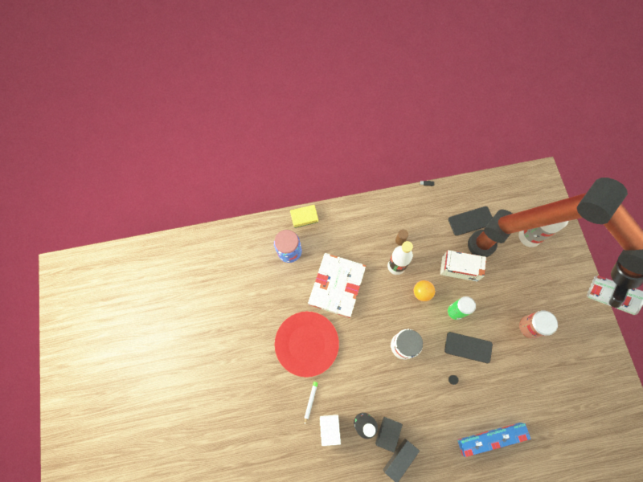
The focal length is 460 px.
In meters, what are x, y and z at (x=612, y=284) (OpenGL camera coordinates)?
(0.774, -0.116, -1.215)

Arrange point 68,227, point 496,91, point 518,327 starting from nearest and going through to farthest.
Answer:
point 518,327
point 68,227
point 496,91

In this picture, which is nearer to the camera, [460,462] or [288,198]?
[460,462]

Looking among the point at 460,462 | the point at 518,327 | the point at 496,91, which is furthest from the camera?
the point at 496,91

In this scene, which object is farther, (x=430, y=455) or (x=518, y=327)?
(x=518, y=327)

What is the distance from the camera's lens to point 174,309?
1503 millimetres

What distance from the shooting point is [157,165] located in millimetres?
2339

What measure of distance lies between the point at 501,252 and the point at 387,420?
665 mm

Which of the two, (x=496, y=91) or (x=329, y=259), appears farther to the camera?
(x=496, y=91)

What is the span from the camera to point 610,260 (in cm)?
213.6

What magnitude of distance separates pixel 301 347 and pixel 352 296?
0.752 ft

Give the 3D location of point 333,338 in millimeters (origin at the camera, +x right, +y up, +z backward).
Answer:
(40, -310, -1451)

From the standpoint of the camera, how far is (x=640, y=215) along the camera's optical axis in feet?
7.210

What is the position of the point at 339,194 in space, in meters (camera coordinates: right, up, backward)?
(0.090, 0.233, -2.268)

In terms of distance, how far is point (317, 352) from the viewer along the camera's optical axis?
1448mm

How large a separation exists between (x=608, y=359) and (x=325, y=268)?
0.926 metres

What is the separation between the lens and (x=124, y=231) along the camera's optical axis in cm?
223.6

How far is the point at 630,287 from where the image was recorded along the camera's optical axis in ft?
3.625

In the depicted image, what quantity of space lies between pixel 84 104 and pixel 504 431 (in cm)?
248.6

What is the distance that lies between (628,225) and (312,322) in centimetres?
89.5

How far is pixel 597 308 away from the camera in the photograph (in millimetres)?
1471

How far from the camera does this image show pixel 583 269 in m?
1.511

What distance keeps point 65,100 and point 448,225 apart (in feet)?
7.052
